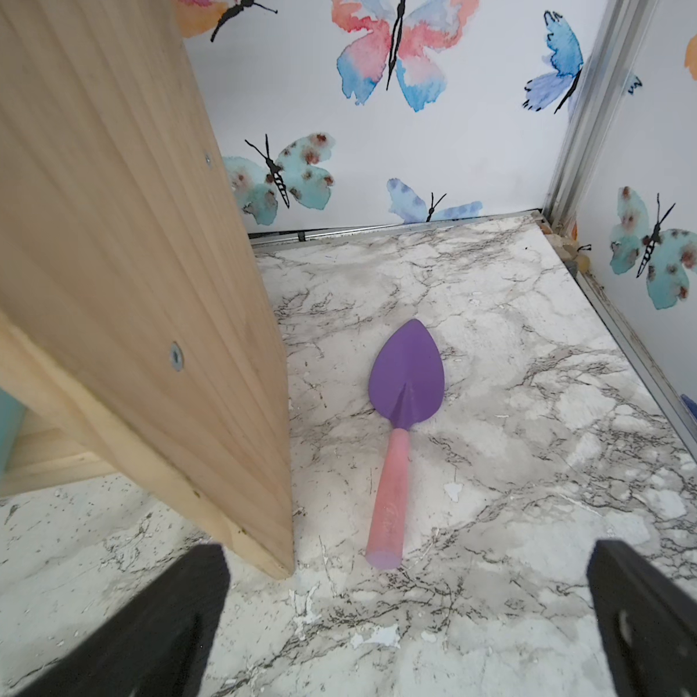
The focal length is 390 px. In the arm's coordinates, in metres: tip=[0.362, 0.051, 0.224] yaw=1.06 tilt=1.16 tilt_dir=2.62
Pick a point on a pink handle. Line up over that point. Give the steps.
Pink handle: at (391, 500)
Where the gripper would land: (392, 648)
Gap right in the picture ≈ -0.002 m
Gap up in the picture ≈ 0.081 m
Picture right, in the arm's axes = (cos(yaw), sin(yaw)) = (cos(1.06), sin(1.06)) = (0.489, 0.872)
Picture up, in the arm's axes = (-sin(yaw), cos(yaw)) = (-0.872, 0.489)
Move = gap right × picture right + gap up × picture up = -0.002 × (0.489, 0.872) + 0.081 × (-0.872, 0.489) = (-0.072, 0.038) m
Goal = tip + move = (0.362, 0.051) + (-0.072, 0.038) = (0.290, 0.089) m
Length of the move = √((-0.072)² + 0.038²) = 0.081 m
Lined up already (within 0.02 m)? 0.081 ≥ 0.02, so no
